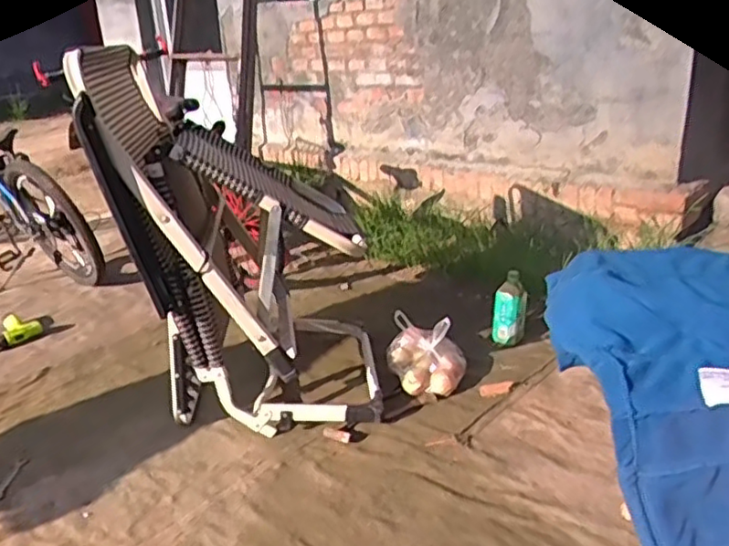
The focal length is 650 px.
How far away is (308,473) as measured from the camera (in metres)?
1.399

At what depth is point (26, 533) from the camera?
1.248m

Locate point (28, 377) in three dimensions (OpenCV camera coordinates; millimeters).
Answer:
(-943, 294, 1814)

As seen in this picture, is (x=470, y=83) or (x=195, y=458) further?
(x=470, y=83)

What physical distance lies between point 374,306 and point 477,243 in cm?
97.5

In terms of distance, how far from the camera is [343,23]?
9.126 feet

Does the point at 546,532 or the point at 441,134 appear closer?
the point at 546,532

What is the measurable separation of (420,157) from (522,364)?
1332mm

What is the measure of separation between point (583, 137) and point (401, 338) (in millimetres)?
1017

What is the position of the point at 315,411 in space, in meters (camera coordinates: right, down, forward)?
(-0.117, 0.330, 1.540)

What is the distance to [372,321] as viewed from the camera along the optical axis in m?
1.907

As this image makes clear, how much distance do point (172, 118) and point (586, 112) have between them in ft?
4.549

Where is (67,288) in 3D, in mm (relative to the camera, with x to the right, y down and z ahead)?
(-1111, 56, 2413)

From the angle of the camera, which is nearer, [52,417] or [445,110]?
[52,417]

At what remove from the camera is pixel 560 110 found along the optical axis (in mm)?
2284

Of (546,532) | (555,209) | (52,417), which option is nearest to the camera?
(546,532)

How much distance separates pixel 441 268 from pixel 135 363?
1099mm

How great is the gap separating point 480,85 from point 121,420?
175.6 cm

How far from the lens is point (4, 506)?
1315 mm

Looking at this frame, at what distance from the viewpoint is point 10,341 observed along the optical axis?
6.550 ft

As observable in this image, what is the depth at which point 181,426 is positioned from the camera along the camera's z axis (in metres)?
1.540

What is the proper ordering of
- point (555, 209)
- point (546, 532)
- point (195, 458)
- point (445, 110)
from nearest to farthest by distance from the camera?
point (546, 532) < point (195, 458) < point (555, 209) < point (445, 110)

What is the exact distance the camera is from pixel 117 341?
6.758 ft
